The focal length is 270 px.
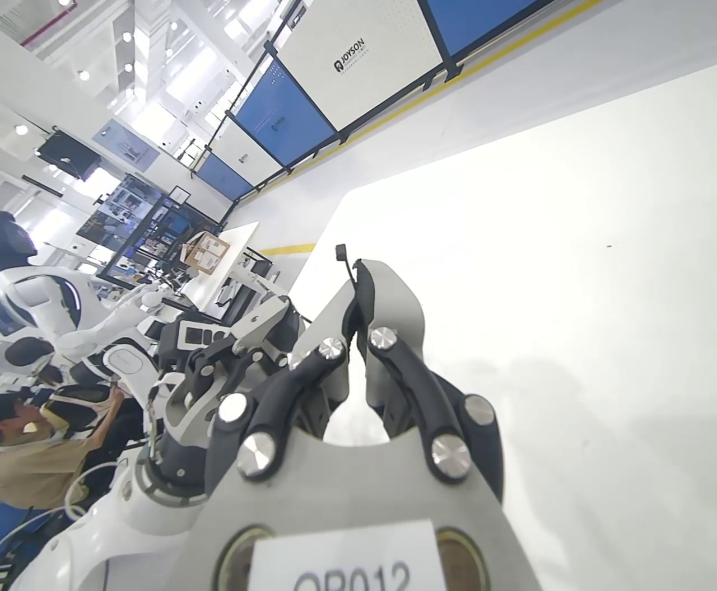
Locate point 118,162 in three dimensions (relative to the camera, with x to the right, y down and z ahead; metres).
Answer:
(-3.782, -1.868, 3.845)

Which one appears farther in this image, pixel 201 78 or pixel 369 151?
pixel 201 78

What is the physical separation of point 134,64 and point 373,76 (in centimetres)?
466.4

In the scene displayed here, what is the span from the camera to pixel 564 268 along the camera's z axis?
0.853 feet

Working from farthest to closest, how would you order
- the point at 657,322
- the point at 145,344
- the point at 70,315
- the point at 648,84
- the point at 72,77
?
1. the point at 72,77
2. the point at 145,344
3. the point at 70,315
4. the point at 648,84
5. the point at 657,322

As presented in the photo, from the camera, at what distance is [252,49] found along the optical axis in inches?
171.97

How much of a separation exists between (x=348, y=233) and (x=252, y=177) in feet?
13.310

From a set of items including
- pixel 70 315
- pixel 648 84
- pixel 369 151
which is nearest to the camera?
pixel 648 84

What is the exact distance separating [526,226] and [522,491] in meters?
0.269

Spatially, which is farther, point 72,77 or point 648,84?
point 72,77

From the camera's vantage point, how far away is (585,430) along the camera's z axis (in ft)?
0.640

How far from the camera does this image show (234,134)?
128.34 inches

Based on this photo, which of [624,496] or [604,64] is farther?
[604,64]

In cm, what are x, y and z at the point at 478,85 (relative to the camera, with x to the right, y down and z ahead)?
(73.2, -124.0, 158.8)

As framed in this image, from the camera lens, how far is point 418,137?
1.776m

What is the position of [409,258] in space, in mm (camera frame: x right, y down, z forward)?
(77, -39, 411)

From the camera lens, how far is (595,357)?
213mm

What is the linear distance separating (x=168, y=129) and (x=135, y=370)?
507.0 centimetres

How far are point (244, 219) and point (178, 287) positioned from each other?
298.4cm

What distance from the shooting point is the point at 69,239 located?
385.7cm

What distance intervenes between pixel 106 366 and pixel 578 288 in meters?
1.958

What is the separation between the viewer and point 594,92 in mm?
1073

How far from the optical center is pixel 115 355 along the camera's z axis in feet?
4.281
